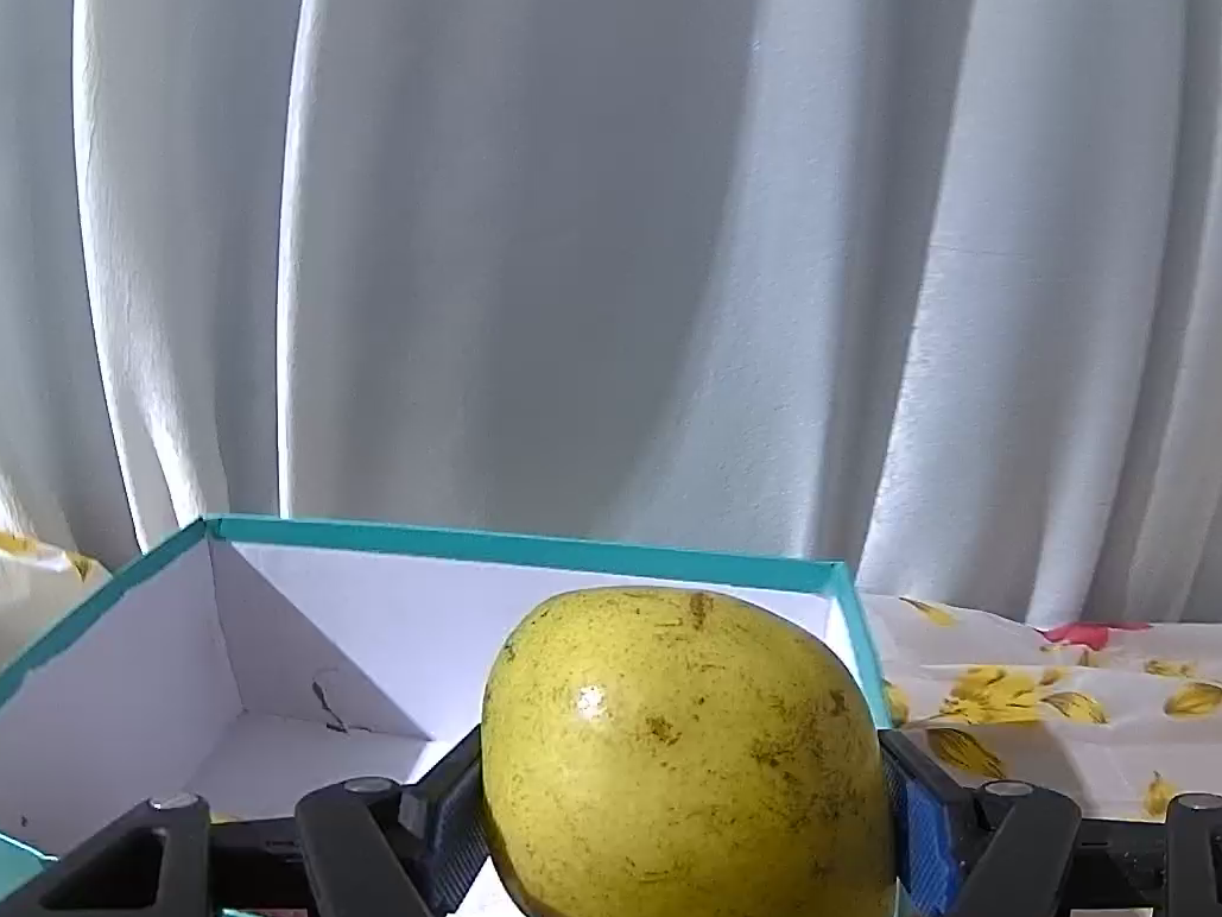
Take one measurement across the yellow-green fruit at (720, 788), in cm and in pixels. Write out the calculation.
True span: about 5.2 cm
Opposite edges: (485, 788), (885, 788)
Span in the image = 885 - 485 = 400 px
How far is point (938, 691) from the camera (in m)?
0.448
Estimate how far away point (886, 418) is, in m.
0.494
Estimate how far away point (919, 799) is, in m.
0.110
